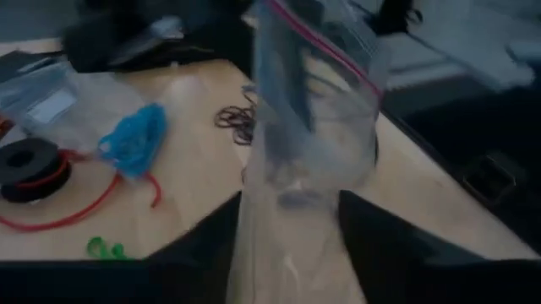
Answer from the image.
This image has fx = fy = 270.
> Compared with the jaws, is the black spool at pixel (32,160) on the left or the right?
Left
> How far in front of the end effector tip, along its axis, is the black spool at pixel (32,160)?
17.1cm
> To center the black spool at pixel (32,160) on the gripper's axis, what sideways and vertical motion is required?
Left 26.6cm / down 5.0cm
